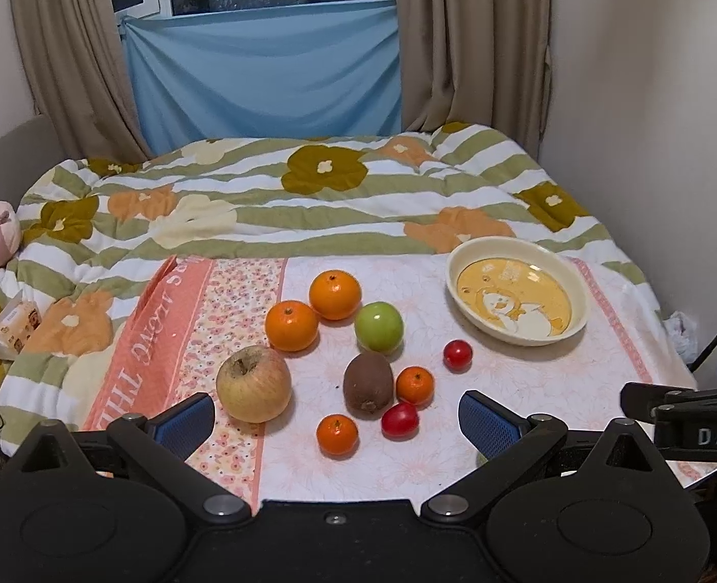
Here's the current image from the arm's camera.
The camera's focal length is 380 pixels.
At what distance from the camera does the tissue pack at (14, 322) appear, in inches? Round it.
22 in
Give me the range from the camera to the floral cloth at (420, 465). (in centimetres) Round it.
31 cm
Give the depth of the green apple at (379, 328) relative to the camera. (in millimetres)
384 mm
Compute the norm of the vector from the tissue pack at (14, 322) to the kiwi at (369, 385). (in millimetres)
782 mm
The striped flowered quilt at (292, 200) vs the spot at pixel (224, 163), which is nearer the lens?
the striped flowered quilt at (292, 200)
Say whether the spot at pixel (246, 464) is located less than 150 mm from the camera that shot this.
no
